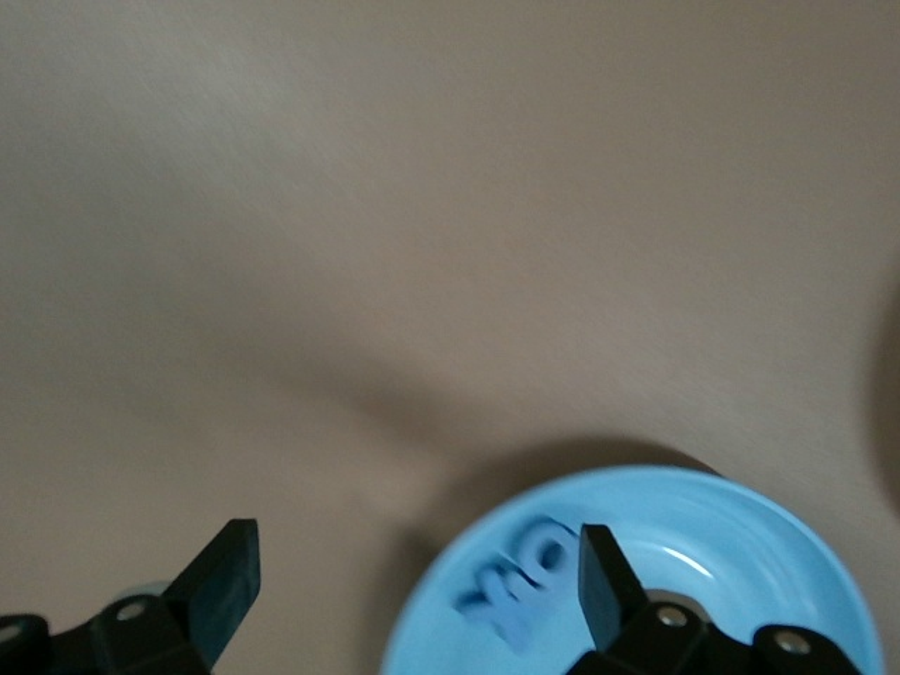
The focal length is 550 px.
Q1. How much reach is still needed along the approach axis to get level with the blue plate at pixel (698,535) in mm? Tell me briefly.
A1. About 57 millimeters along the axis.

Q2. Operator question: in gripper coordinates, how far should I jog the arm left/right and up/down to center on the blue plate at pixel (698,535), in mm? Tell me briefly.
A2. The gripper should go 110 millimeters right and 22 millimeters down.

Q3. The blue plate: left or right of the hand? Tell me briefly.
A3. Right, no doubt.

